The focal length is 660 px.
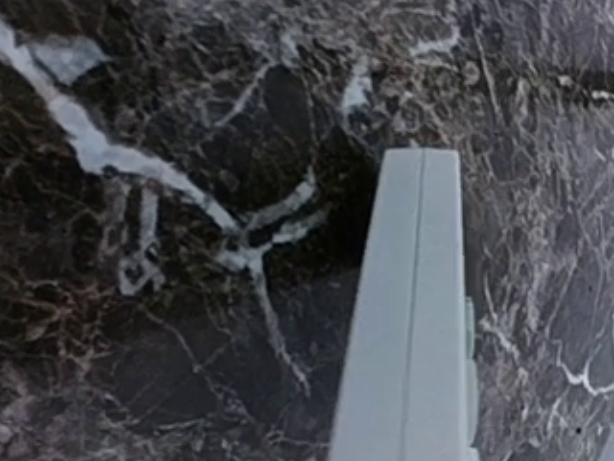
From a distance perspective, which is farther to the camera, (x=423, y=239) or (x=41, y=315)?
(x=423, y=239)

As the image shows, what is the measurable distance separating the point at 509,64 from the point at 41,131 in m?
0.159

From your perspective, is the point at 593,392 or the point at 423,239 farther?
the point at 593,392

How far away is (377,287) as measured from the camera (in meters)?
0.122

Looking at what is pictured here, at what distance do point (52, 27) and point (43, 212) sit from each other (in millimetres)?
31

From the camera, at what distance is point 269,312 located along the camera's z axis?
0.154 meters

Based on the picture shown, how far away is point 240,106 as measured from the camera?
13.4cm

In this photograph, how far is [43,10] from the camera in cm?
9.9

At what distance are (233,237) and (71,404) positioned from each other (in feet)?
0.161

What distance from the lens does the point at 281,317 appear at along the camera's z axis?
0.157m

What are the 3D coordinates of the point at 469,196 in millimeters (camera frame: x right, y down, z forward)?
(52, -11, 206)

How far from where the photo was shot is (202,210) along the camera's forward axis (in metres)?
0.134

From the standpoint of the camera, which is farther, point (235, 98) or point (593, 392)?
point (593, 392)

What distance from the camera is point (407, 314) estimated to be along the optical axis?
0.381 ft

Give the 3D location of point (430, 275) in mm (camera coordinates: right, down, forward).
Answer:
(24, 9, 124)

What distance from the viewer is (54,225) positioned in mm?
111

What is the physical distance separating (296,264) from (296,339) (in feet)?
0.066

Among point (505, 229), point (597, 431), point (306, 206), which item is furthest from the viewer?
point (597, 431)

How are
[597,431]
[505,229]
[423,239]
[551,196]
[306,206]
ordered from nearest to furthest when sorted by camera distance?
[423,239] < [306,206] < [505,229] < [551,196] < [597,431]

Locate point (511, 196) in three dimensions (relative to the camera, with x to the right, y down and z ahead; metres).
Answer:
(0.074, -0.012, 0.229)

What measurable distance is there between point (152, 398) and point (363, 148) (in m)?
0.080

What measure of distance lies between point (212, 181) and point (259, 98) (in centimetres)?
2.0

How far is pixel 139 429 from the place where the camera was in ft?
0.436
